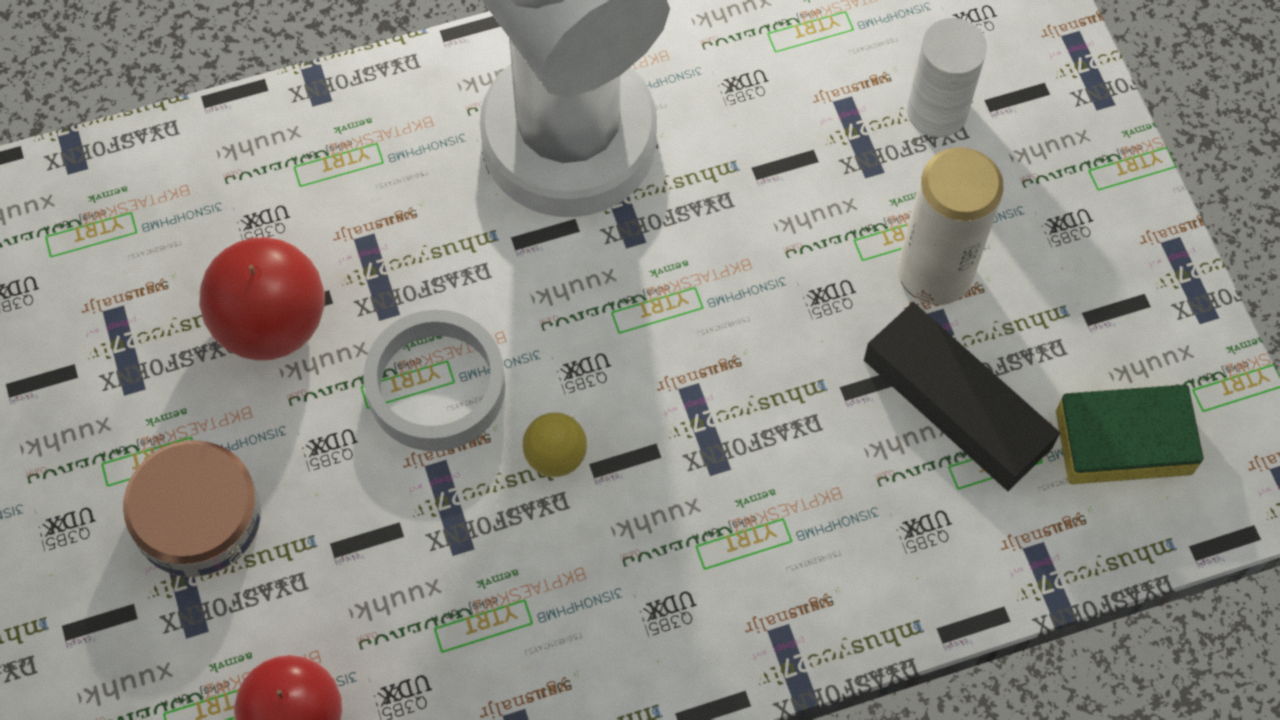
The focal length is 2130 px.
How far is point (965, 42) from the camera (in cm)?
145.9
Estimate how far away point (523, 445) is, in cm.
140.1
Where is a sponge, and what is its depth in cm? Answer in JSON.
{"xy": [1129, 434], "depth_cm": 140.6}
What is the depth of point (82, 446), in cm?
142.7
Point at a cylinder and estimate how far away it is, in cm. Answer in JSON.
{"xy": [946, 77], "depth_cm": 145.5}
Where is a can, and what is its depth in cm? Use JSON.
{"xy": [192, 508], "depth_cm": 137.3}
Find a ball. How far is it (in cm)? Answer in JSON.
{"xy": [554, 444], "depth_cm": 138.6}
